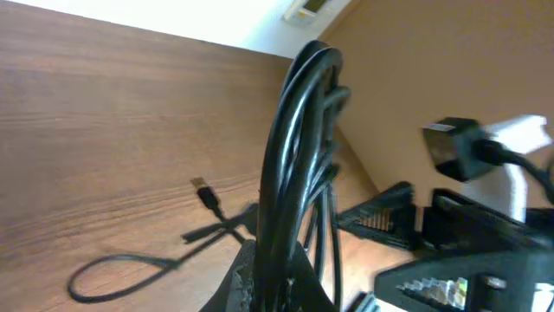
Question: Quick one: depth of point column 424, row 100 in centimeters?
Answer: About 83 cm.

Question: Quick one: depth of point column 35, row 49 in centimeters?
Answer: About 45 cm.

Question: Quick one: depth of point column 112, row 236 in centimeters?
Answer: About 38 cm.

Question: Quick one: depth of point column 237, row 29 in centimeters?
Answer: About 78 cm.

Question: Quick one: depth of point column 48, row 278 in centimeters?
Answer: About 32 cm.

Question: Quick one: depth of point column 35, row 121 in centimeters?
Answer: About 39 cm.

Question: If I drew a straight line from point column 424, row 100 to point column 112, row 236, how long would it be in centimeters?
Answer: About 84 cm.

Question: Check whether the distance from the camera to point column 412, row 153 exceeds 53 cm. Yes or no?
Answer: Yes.

